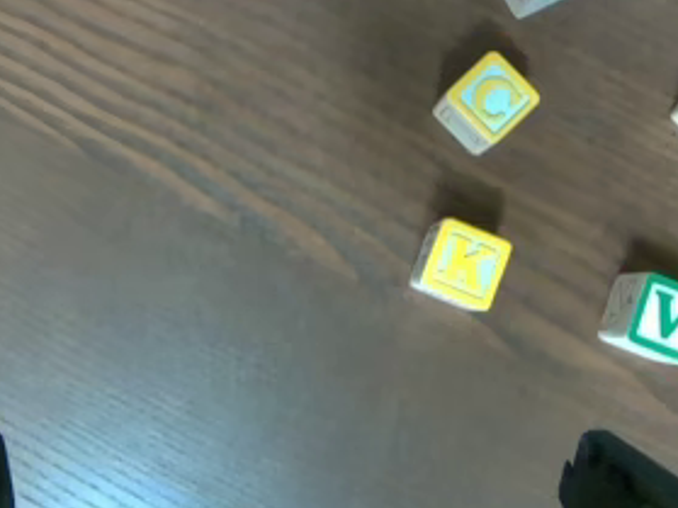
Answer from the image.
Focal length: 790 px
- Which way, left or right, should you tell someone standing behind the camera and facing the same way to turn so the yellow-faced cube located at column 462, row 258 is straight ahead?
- Right
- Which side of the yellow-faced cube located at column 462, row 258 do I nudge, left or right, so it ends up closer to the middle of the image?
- Right
